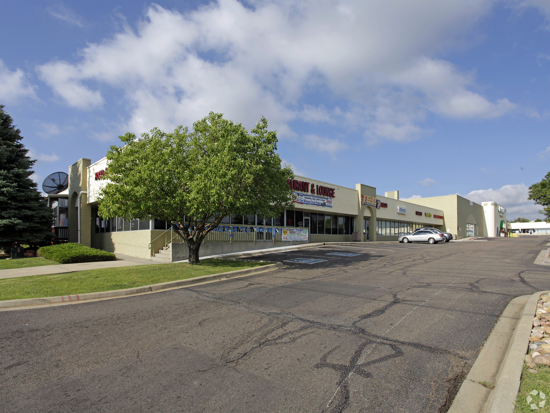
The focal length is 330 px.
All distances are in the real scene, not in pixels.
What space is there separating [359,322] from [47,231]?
24346 mm

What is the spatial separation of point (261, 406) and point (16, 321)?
18.2ft

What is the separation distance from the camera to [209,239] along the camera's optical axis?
66.9 ft

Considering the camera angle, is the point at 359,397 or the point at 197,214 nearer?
the point at 359,397

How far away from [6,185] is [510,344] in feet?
85.9

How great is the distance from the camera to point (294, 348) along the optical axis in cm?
490

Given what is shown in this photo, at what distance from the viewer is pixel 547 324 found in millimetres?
5434

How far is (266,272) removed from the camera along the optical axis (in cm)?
1269

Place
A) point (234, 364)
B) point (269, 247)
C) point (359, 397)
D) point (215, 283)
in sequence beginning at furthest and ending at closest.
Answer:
point (269, 247) → point (215, 283) → point (234, 364) → point (359, 397)

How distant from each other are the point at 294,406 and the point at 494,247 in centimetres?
2582

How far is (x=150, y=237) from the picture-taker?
1894 centimetres

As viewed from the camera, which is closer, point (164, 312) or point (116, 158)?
point (164, 312)

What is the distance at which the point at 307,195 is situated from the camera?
28422 millimetres

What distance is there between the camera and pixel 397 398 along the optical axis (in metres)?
3.53

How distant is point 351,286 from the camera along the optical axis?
9.59 metres

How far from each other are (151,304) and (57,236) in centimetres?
2841

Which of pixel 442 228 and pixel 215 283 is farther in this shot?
pixel 442 228

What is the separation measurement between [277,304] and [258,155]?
7550mm

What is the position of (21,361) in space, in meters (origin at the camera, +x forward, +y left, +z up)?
(4.45, 3.38, -2.07)

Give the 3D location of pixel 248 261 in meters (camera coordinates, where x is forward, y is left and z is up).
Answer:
(15.39, 1.24, -2.55)

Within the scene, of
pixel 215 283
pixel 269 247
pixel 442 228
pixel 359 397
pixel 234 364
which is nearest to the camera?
pixel 359 397

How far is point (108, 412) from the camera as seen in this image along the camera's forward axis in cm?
327

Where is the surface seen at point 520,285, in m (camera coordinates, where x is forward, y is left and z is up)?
(9.30, -6.82, -2.19)
